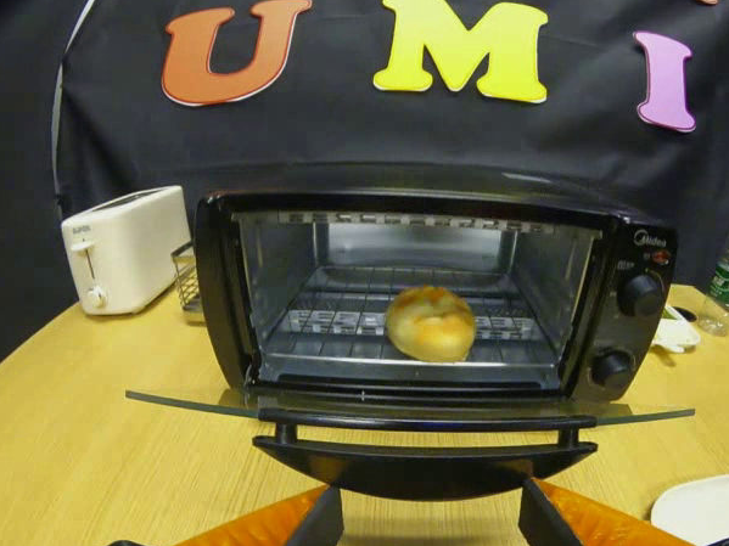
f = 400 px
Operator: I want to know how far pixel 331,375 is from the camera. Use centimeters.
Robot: ~27.6 centimeters
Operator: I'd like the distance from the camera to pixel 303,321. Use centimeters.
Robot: ~33.3 centimeters
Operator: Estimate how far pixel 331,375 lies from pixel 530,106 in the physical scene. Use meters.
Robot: ~0.631 meters
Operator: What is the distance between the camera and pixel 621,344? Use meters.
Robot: ~0.225 meters
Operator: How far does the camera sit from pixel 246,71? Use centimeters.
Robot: ~62.0 centimeters
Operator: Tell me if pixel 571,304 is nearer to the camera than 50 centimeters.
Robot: yes
